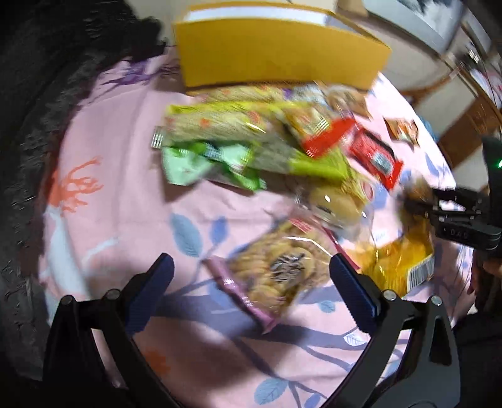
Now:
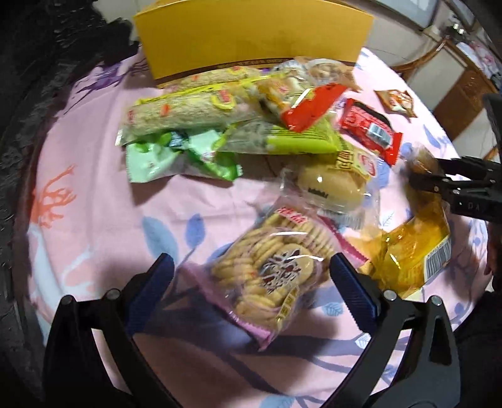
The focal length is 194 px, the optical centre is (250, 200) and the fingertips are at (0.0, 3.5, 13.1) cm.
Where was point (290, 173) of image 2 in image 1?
[302, 190]
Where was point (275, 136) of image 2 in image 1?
[295, 160]
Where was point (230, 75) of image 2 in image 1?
[258, 95]
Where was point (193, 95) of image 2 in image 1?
[227, 112]
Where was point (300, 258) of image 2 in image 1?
[304, 260]
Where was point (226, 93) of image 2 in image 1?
[255, 114]
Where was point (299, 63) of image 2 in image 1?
[319, 88]
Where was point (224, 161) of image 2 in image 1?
[248, 173]
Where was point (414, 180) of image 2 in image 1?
[408, 206]
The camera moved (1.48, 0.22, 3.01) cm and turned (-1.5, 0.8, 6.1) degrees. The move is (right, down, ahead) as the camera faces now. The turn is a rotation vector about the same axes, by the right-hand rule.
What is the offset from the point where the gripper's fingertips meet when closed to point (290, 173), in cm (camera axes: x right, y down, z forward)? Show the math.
Match in image 1: (302, 190)
Lens distortion: small
With the camera's turn undone = (302, 190) rotated by (1.5, -0.8, -6.1) degrees = (298, 180)
Parallax in x = 298 − 290 = 8 px, too small to triangulate
Estimated depth ≈ 14.1 cm
Right of the camera = (x − centre x) × depth / focal length = (290 − 250) × 14.1 / 194 = 2.9 cm
Down from the camera = (y − centre y) × depth / focal length = (173 − 200) × 14.1 / 194 = -2.0 cm
Offset = (right, down, depth) − fingertips = (2.9, -2.0, 14.1) − (0.0, 3.5, 13.1) = (2.9, -5.5, 1.0) cm
Between the fingers? no
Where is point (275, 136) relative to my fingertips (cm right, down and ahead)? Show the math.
Match in image 1: (295, 160)
Lens distortion: too large to triangulate
Estimated depth ≈ 12.5 cm
Right of the camera ≈ 1.7 cm
Down from the camera ≈ -4.3 cm
Offset = (right, down, depth) − fingertips = (1.7, -4.3, 12.5) − (0.0, 3.5, 13.1) = (1.7, -7.8, -0.6) cm
Between the fingers? no
